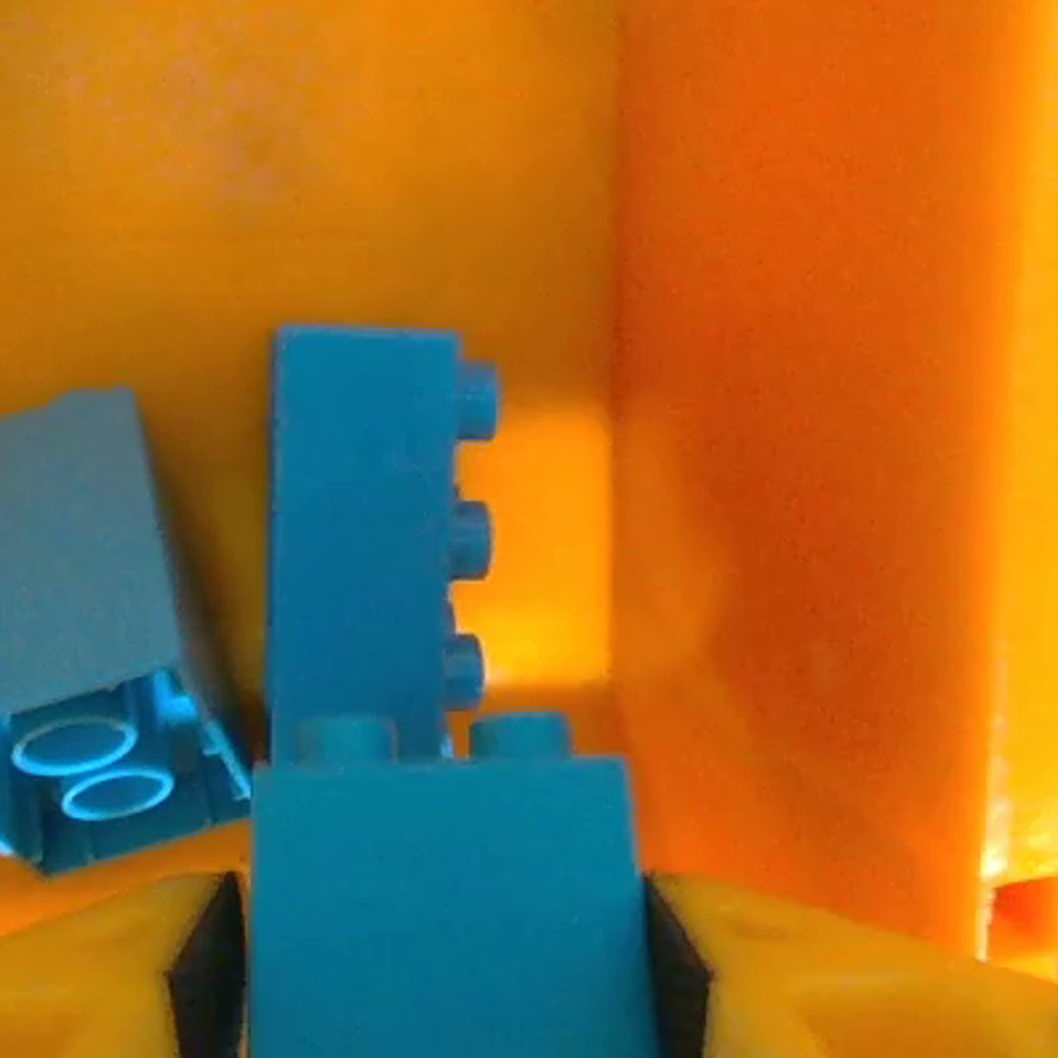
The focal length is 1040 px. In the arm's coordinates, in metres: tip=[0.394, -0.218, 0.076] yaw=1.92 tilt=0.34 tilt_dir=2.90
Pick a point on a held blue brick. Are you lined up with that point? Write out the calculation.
Held blue brick: pixel (446, 928)
Where the gripper would land: (439, 922)
Offset right in the picture ≈ -0.001 m
Offset up in the picture ≈ 0.006 m
Picture right, in the arm's axes = (cos(yaw), sin(yaw)) = (cos(1.92), sin(1.92)) = (-0.342, 0.940)
Picture up, in the arm's axes = (-sin(yaw), cos(yaw)) = (-0.940, -0.342)
Move = offset right × picture right + offset up × picture up = -0.001 × (-0.342, 0.940) + 0.006 × (-0.940, -0.342) = (-0.005, -0.003) m
New position = tip + move = (0.394, -0.218) + (-0.005, -0.003) = (0.389, -0.221) m
Length of the move = √((-0.005)² + (-0.003)²) = 0.006 m
Lined up (within 0.02 m)? 0.006 < 0.02, so yes
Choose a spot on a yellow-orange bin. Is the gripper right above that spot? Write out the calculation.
Yellow-orange bin: pixel (811, 302)
Where the gripper would land: (439, 922)
Offset right in the picture ≈ 0.035 m
Offset up in the picture ≈ 0.055 m
Picture right, in the arm's axes = (cos(yaw), sin(yaw)) = (cos(1.92), sin(1.92)) = (-0.342, 0.940)
Picture up, in the arm's axes = (-sin(yaw), cos(yaw)) = (-0.940, -0.342)
Move = offset right × picture right + offset up × picture up = 0.035 × (-0.342, 0.940) + 0.055 × (-0.940, -0.342) = (-0.064, 0.014) m
New position = tip + move = (0.394, -0.218) + (-0.064, 0.014) = (0.330, -0.204) m
Length of the move = √((-0.064)² + 0.014²) = 0.066 m
Lined up (within 0.02 m)? 0.066 ≥ 0.02, so no
